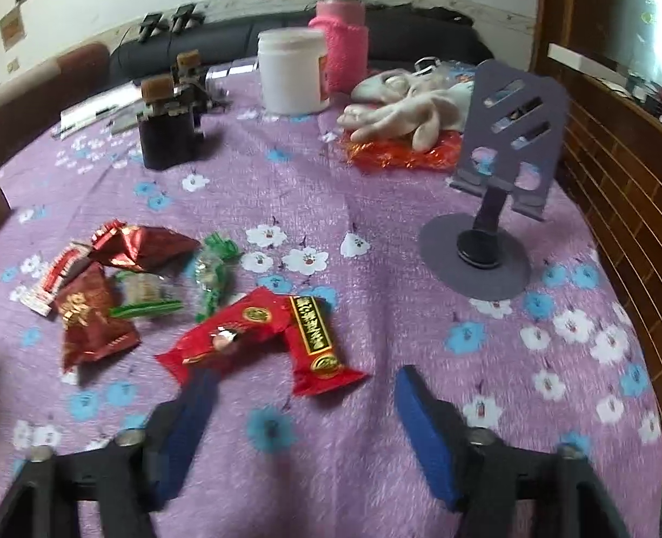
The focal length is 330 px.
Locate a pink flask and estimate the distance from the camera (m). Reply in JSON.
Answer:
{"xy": [340, 38], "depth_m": 0.369}

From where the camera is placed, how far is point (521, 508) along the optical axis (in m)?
0.100

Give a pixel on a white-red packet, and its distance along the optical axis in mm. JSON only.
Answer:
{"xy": [54, 281], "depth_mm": 179}

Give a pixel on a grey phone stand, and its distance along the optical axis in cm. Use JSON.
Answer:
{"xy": [492, 222], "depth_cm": 20.9}

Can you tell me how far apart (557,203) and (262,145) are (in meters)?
0.258

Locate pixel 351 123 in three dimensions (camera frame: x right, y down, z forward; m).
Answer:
(0.023, -0.148, 0.316)

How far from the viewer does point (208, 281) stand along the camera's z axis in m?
0.173

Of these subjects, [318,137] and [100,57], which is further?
[100,57]

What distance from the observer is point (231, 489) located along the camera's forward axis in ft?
0.369

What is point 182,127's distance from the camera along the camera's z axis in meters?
0.276

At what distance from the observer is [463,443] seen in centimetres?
7.1

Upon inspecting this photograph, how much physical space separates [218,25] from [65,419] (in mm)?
1619

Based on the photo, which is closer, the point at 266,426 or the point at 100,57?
the point at 266,426

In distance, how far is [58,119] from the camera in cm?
109.5

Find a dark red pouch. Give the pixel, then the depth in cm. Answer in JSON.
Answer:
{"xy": [89, 319], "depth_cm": 15.0}

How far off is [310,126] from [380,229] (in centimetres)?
19.4

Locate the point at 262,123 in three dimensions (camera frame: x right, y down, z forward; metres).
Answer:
(-0.076, -0.169, 0.354)

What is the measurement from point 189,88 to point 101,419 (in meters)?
0.383

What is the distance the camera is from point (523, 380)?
0.482 ft

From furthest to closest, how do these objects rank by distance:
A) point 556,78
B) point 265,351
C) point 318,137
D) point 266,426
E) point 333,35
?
1. point 556,78
2. point 333,35
3. point 318,137
4. point 265,351
5. point 266,426

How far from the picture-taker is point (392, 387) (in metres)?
0.148
